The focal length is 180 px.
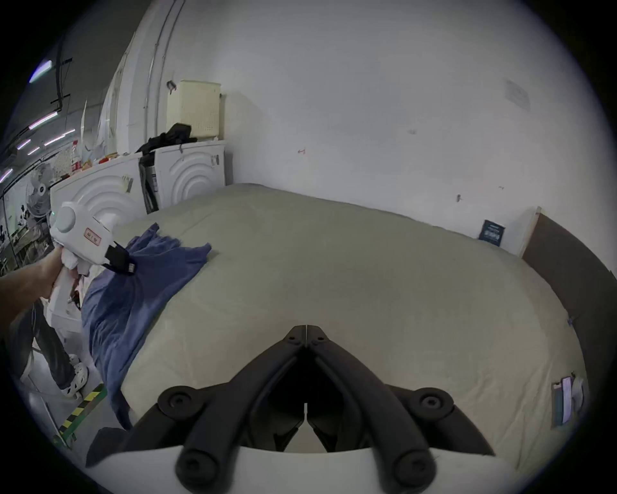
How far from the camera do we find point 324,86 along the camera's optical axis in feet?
2.595

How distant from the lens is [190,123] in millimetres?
914

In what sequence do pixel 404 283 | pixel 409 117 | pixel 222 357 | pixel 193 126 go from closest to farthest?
1. pixel 222 357
2. pixel 404 283
3. pixel 409 117
4. pixel 193 126

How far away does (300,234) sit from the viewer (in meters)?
0.615

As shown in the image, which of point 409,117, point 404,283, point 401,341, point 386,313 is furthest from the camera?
point 409,117

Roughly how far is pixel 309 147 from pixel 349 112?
0.319m

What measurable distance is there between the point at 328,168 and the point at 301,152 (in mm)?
197

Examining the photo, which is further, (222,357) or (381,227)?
(381,227)

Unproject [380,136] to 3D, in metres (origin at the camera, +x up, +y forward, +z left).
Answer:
(0.597, 0.822, -0.386)

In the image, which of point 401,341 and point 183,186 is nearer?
point 401,341

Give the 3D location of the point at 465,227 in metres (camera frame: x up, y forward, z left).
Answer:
(0.119, 0.807, -0.921)

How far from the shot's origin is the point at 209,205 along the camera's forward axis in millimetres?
840

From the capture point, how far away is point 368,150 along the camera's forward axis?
0.884m

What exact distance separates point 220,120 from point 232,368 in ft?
5.370

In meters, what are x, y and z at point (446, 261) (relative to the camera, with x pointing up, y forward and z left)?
(-0.048, 0.522, -0.483)

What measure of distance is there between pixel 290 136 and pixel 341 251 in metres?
0.888

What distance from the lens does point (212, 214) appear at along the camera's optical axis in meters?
0.727

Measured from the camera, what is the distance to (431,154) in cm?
74.5

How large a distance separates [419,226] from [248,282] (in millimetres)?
838

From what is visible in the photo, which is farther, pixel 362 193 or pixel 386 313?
pixel 362 193

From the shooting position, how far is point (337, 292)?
0.379 m

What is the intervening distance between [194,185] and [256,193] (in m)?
0.447

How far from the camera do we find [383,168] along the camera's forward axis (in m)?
0.891
